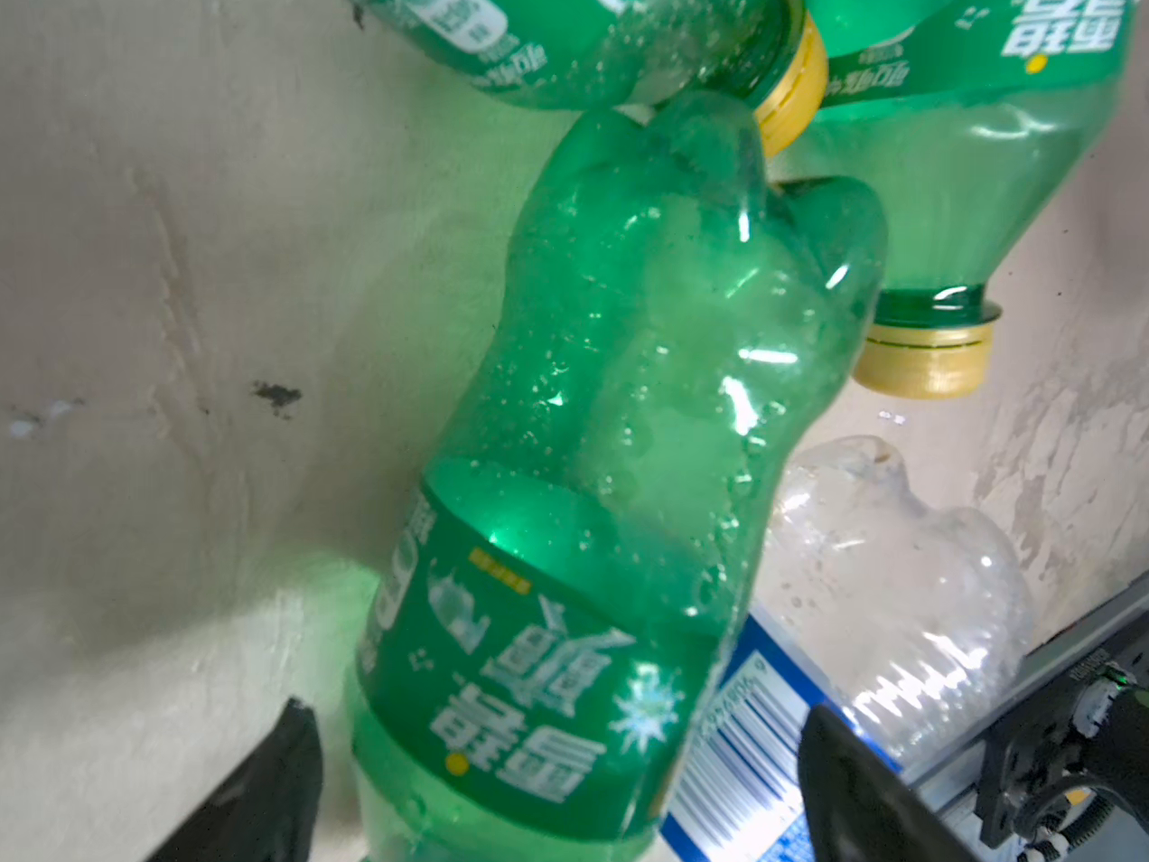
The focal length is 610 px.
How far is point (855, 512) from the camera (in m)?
0.134
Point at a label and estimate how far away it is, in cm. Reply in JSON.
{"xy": [523, 697], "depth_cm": 8.3}
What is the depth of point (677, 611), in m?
0.086
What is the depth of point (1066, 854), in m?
0.399
